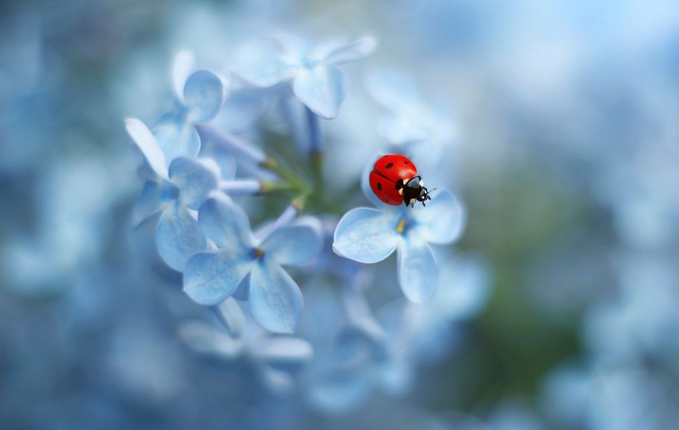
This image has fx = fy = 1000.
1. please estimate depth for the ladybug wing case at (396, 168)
116 millimeters
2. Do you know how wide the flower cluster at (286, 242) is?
39 millimeters
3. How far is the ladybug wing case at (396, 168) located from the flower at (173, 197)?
26 millimeters
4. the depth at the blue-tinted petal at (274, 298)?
114 millimeters
